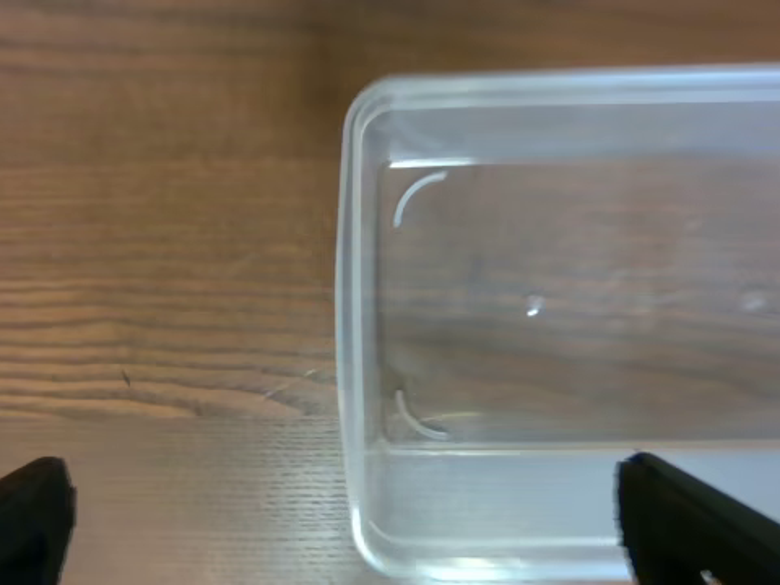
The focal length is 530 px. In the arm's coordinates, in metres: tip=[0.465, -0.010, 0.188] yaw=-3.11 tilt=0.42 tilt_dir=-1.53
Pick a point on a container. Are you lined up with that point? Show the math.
Container: pixel (611, 225)
Spot straight below the gripper: (367, 342)
Gap right in the picture ≈ 0.132 m
Gap up in the picture ≈ 0.067 m
Picture right, in the arm's axes = (cos(yaw), sin(yaw)) = (cos(-3.11), sin(-3.11)) = (-1.000, -0.032)
Picture up, in the arm's axes = (-sin(yaw), cos(yaw)) = (0.032, -1.000)
Move = gap right · picture right + gap up · picture up = 0.132 · (-1.000, -0.032) + 0.067 · (0.032, -1.000) = (-0.130, -0.071) m
New position = tip + move = (0.465, -0.010) + (-0.130, -0.071) = (0.335, -0.081) m
Length of the move = √((-0.130)² + (-0.071)²) = 0.148 m
Lined up (within 0.02 m)? 0.148 ≥ 0.02, so no
